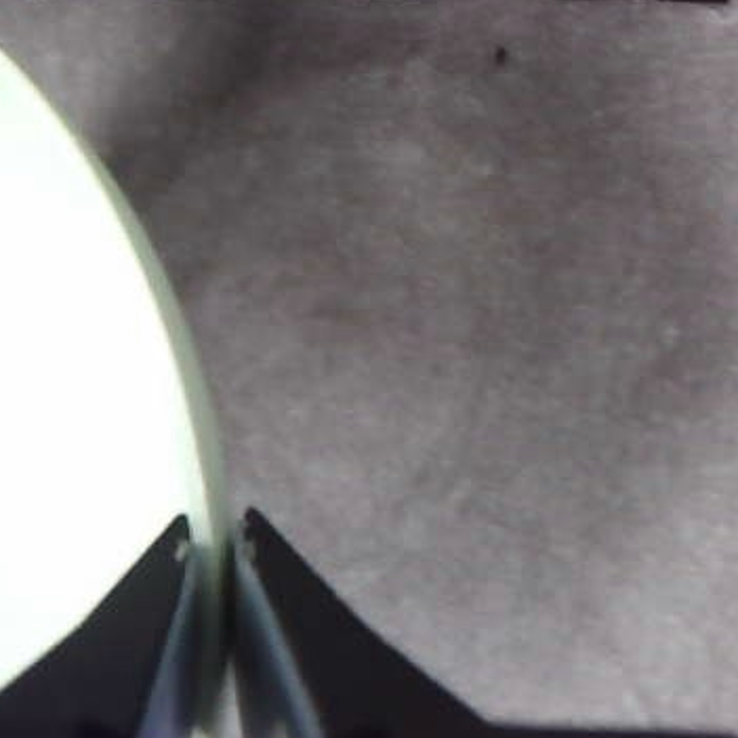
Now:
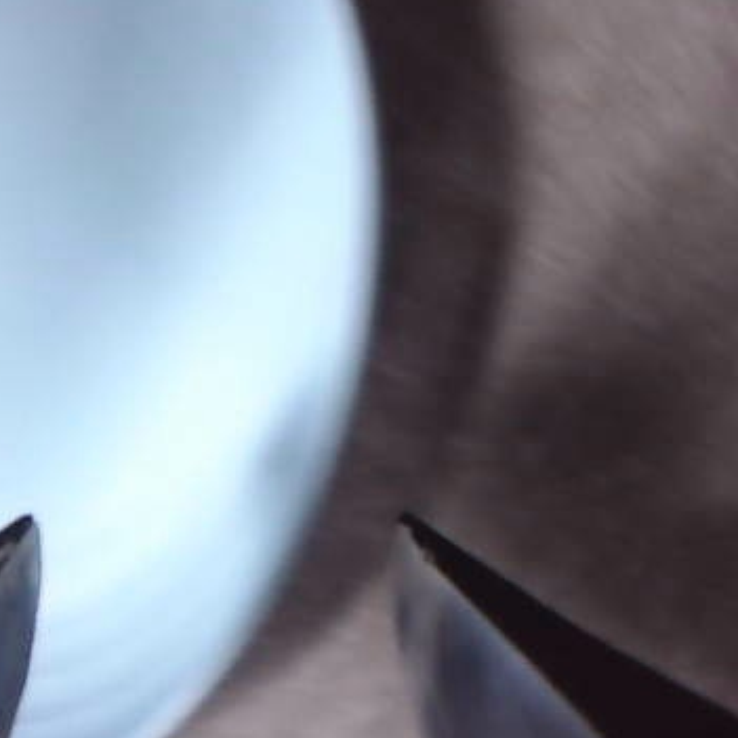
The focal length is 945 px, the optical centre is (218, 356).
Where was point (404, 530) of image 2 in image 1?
on the gripper
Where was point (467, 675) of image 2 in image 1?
on the gripper
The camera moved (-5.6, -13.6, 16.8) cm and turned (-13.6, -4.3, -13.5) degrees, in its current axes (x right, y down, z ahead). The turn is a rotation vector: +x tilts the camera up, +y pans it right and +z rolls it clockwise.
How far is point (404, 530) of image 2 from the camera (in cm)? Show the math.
In image 1: it moves with the camera, so can't triangulate
Estimated depth: about 12.7 cm
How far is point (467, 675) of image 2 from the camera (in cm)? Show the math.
In image 1: it moves with the camera, so can't triangulate
Estimated depth: about 10.3 cm
